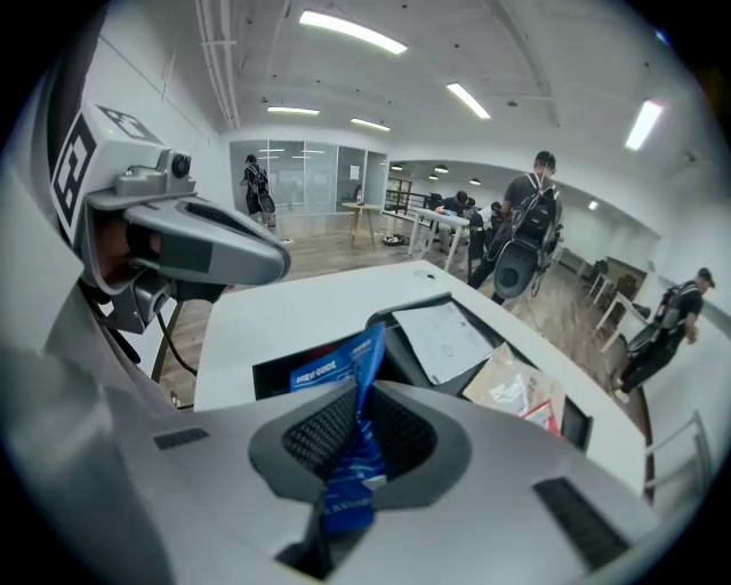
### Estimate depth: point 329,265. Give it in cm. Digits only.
220.1

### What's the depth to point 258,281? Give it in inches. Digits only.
3.7

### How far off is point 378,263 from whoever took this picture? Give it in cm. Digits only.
238.0

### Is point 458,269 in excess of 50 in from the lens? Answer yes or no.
Yes

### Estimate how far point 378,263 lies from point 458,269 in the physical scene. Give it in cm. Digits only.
128.1

